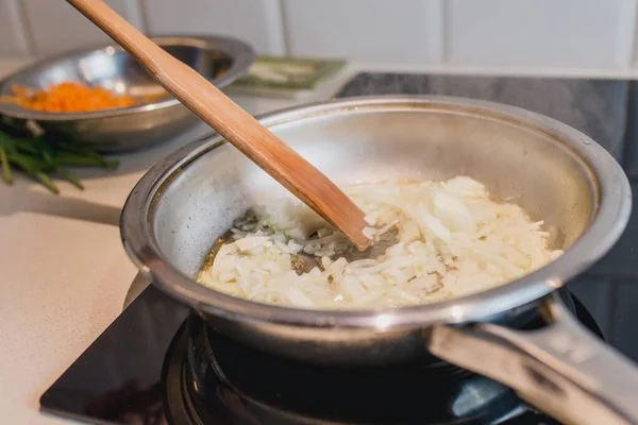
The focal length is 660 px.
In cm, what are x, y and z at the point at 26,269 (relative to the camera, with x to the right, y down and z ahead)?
(-31, 6, 69)

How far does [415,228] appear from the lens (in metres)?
0.63

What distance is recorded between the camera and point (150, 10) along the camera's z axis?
3.81 ft

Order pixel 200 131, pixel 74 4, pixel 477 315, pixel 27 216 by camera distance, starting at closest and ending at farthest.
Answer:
pixel 477 315, pixel 74 4, pixel 27 216, pixel 200 131

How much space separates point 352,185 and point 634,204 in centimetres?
30

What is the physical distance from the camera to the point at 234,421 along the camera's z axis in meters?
0.46

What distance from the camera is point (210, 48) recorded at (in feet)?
3.41

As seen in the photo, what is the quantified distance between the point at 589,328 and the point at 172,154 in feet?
1.29

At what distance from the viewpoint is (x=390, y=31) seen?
104 cm

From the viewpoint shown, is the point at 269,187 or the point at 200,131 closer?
the point at 269,187

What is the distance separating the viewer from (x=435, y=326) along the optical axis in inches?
14.8

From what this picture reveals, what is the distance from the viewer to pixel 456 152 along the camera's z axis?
0.70m

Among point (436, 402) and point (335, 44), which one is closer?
point (436, 402)

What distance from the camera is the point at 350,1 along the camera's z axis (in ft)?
3.39

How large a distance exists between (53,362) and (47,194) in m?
0.35

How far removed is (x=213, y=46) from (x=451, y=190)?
53cm

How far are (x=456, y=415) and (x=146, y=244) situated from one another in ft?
0.80

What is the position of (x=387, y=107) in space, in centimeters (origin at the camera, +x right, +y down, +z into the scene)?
(7, -11, 71)

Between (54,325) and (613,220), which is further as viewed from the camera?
(54,325)

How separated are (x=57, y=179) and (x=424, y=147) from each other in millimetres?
490

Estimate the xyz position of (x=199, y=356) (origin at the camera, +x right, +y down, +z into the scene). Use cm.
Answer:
(-10, 11, 52)

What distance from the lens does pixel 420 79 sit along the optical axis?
3.28 feet

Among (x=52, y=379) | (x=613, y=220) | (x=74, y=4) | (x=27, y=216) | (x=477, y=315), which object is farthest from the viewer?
(x=27, y=216)
